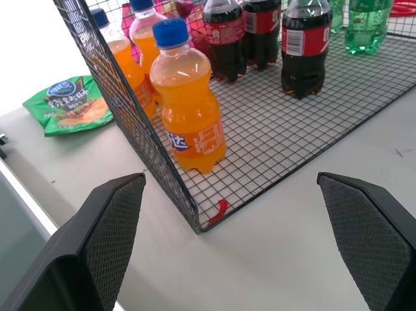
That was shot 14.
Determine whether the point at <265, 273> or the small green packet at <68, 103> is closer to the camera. The point at <265, 273> is in front.
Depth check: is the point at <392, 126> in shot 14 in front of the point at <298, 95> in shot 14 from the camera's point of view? yes
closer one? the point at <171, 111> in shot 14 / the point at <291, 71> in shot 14 The point at <171, 111> in shot 14 is closer to the camera.
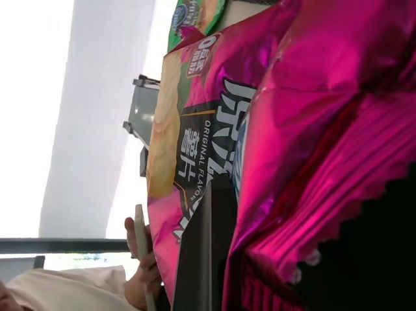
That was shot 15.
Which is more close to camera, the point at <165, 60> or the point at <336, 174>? The closer one is the point at <336, 174>.
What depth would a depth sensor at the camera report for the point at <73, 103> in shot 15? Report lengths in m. About 0.837m from the camera.
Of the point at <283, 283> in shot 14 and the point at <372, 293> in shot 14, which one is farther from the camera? The point at <283, 283> in shot 14 sits farther back.
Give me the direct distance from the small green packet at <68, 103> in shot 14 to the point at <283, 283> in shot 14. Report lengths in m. My estimate is 0.451m.
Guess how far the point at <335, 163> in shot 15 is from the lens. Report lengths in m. It's roughly 0.063m from the lens.
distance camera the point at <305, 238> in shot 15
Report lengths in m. 0.063m, roughly.
